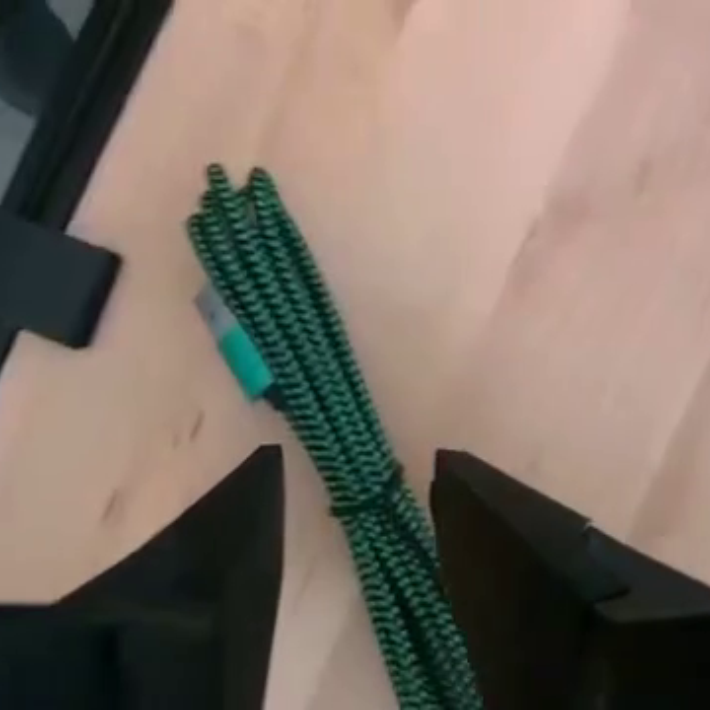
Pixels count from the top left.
is it lined up with the black frame rail at (87, 113) within 0.05 metres or not
Options: Yes | No

No

What's the approach-axis offset to the black frame rail at (87, 113) from the fingertips?
Options: 0.033 metres | 0.151 metres | 0.070 metres | 0.015 metres

0.070 metres

